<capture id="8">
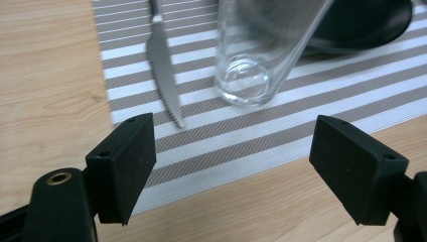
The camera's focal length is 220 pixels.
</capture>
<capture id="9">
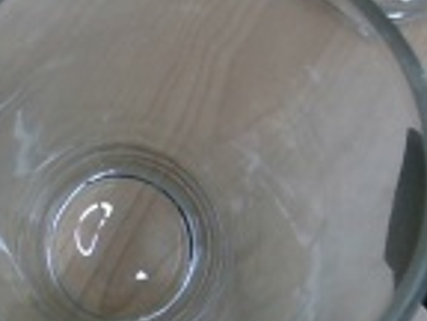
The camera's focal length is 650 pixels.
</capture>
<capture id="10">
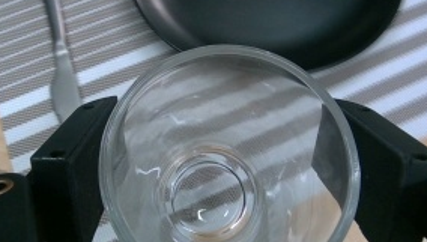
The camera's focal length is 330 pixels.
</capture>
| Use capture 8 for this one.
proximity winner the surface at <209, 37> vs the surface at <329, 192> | The surface at <329, 192> |
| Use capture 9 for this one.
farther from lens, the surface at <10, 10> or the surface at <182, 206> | The surface at <182, 206> |
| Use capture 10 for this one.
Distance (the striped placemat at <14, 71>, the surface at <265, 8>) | 202 mm |
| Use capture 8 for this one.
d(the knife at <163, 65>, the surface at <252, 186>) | 127 mm |
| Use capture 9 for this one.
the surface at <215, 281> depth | 176 mm |
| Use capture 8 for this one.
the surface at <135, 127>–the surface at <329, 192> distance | 145 mm |
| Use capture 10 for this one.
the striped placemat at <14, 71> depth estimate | 241 mm |
